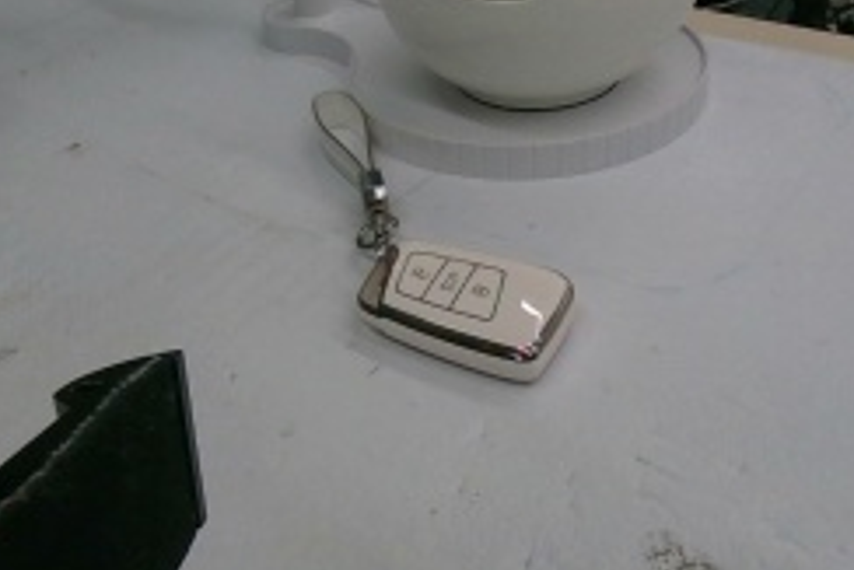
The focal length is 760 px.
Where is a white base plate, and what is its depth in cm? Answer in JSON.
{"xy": [453, 134], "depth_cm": 30.8}
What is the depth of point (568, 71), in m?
0.286
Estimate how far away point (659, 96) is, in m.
0.318
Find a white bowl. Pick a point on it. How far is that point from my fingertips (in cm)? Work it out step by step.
Where the fingertips would meet: at (534, 407), depth: about 11.2 cm
White bowl: at (533, 12), depth: about 26.3 cm
Forward = object depth - fingertip depth = 26.3 - 11.2 = 15.1 cm
Right of the fingertips: about 1.2 cm
Down from the fingertips: about -12.6 cm
Total distance = sqrt(forward^2 + right^2 + down^2) = sqrt(15.1^2 + 1.2^2 + (-12.6)^2) = 19.7 cm
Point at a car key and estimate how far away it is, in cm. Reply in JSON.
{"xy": [477, 305], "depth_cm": 22.5}
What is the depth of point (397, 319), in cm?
23.1
